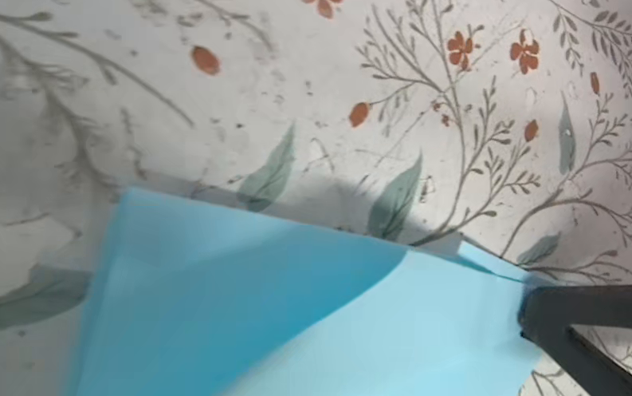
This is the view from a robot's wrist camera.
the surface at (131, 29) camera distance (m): 0.133
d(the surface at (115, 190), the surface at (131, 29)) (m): 0.037
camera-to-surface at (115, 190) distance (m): 0.134
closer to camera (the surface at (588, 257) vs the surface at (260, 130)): surface at (260, 130)
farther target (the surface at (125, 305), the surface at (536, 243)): surface at (536, 243)
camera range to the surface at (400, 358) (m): 0.174
